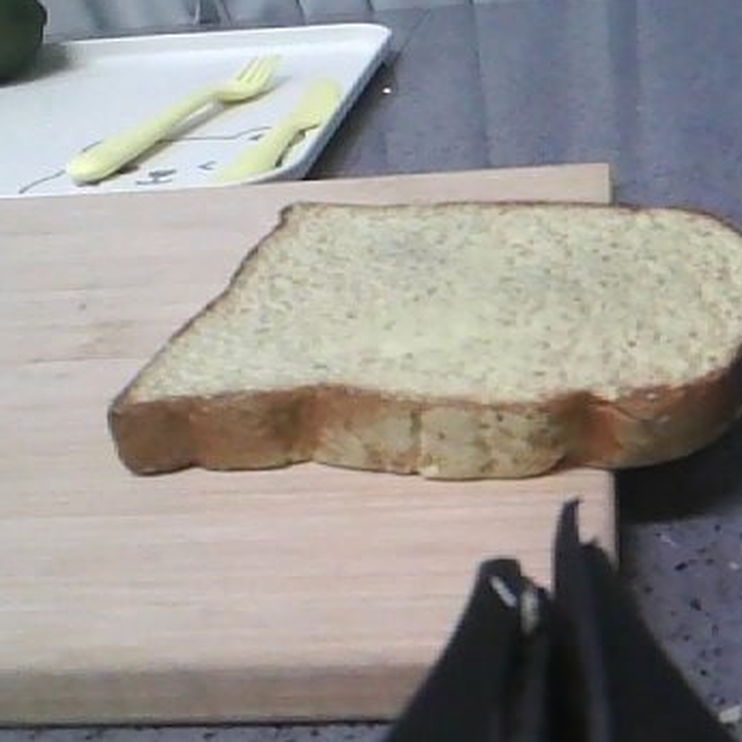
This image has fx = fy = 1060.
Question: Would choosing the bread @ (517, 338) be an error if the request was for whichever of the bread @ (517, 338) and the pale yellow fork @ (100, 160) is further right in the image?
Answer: no

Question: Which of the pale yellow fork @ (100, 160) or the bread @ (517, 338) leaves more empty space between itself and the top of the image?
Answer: the bread

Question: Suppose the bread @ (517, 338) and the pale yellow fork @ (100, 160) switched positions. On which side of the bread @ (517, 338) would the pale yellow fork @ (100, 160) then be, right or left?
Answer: right

